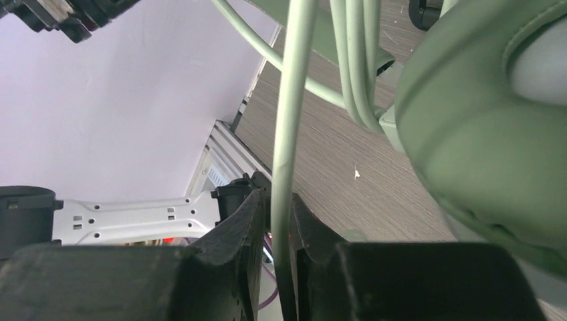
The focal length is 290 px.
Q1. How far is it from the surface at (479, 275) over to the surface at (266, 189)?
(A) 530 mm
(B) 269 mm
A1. A

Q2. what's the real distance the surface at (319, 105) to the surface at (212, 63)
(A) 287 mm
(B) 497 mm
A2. A

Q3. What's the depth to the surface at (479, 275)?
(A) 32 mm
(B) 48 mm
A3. A

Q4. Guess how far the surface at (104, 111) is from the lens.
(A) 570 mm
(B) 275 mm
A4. A

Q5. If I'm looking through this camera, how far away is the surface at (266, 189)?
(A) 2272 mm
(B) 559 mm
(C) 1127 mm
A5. B

